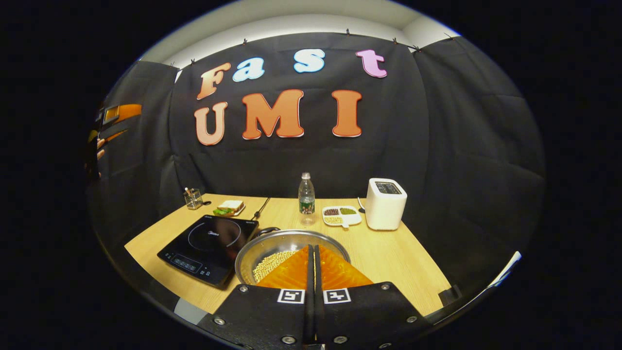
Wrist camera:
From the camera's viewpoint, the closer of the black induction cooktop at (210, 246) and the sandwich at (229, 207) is the black induction cooktop.
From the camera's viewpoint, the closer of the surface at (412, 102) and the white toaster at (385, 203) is the white toaster at (385, 203).
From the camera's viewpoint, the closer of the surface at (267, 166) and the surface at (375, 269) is the surface at (375, 269).
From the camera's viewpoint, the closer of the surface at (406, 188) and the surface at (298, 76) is the surface at (298, 76).
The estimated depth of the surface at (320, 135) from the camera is 0.754 metres.
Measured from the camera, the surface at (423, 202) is 0.687 metres away.
